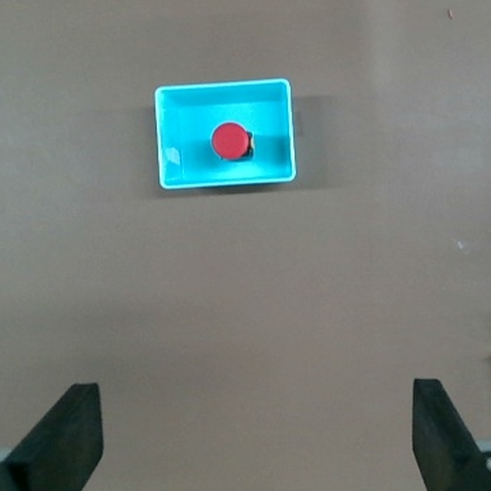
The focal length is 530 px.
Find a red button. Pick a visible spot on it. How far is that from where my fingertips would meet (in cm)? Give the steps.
Where the fingertips would meet: at (260, 394), depth ≈ 16.4 cm
Red button: at (229, 139), depth ≈ 54.7 cm
Ahead = object depth − fingertip depth = 54.7 − 16.4 = 38.3 cm
Right of the fingertips ≈ -5.5 cm
Down from the fingertips ≈ -11.8 cm
Total distance = √(ahead² + right² + down²) = √(38.3² + (-5.5)² + (-11.8)²) = 40.5 cm
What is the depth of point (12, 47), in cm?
63.3
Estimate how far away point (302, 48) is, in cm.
62.9
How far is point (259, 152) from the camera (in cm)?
62.8
